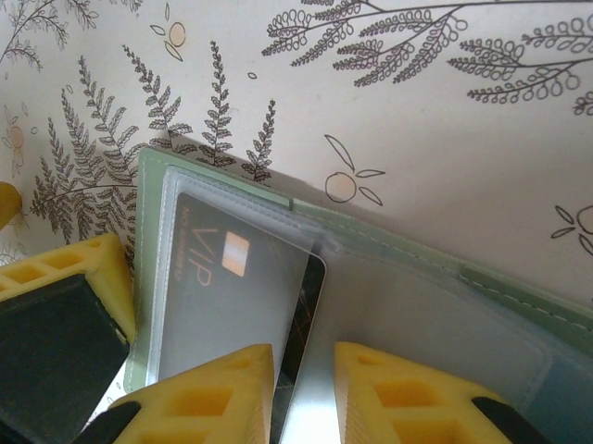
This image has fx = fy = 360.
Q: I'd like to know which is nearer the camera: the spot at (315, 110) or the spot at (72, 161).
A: The spot at (315, 110)
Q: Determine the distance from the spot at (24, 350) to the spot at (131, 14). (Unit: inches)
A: 4.3 inches
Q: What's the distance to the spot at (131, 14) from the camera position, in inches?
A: 4.9 inches
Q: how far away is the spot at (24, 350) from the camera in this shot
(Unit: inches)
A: 3.7 inches
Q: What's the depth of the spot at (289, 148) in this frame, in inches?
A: 3.9 inches
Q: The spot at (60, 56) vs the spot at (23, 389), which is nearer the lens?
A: The spot at (23, 389)
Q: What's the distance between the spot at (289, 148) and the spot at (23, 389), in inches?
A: 3.8 inches
